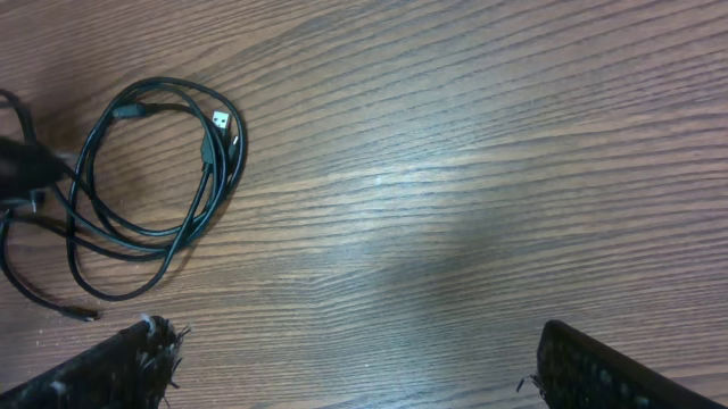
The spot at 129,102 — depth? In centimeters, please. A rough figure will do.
Its depth is about 30 cm.
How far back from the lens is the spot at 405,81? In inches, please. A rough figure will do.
About 10 in.
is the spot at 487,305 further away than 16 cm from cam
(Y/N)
Y
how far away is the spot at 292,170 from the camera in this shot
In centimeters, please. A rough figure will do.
I'd estimate 28 cm.
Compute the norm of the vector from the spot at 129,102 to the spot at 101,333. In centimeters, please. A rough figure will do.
I get 20 cm.
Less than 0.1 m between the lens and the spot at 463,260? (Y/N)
N
